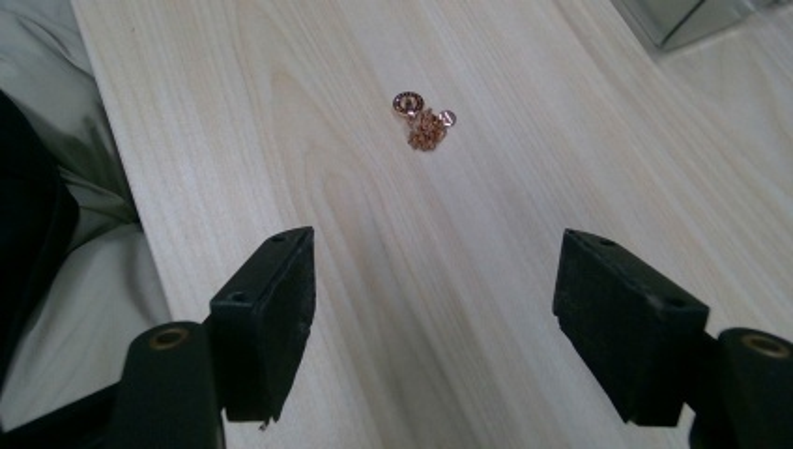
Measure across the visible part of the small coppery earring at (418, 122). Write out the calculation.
Actual span ≈ 2.3 cm
Edge pixels: (394, 110), (444, 136)
Span in the image = √((444 − 394)² + (136 − 110)²) = 56 px
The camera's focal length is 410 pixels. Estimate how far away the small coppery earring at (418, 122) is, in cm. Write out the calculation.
Distance = focal length × actual span / span in the image = 410 × 2.3 / 56 = 16.8 cm
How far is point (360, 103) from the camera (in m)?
0.165
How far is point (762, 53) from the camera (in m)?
0.176
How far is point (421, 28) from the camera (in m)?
0.175
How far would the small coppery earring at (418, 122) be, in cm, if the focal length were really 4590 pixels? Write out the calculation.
Distance = focal length × actual span / span in the image = 4590 × 2.3 / 56 = 188.5 cm
